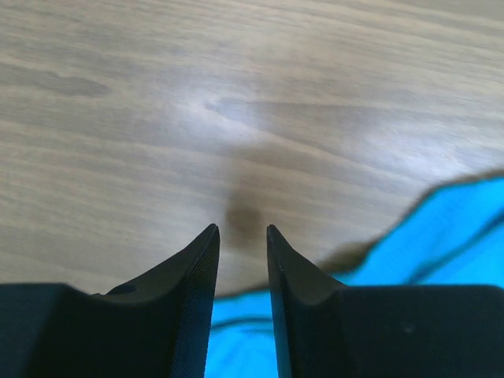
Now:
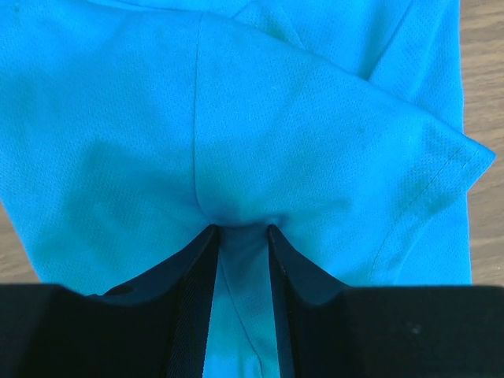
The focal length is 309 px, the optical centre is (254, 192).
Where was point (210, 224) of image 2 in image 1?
moved
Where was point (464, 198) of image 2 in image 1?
out of view
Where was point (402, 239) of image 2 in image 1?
out of view
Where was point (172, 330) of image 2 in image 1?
on the gripper
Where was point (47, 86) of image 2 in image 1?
out of view
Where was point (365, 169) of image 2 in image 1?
out of view
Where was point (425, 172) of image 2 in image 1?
out of view
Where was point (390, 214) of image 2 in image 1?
out of view
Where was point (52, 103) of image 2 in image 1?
out of view
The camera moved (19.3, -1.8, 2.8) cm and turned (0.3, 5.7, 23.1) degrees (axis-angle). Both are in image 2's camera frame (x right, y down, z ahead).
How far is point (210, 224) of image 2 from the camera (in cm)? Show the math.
In image 1: it moved, so can't triangulate
Estimated depth ≈ 14.3 cm
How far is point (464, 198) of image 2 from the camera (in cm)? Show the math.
In image 1: out of view, so can't triangulate
Estimated depth ≈ 15.9 cm
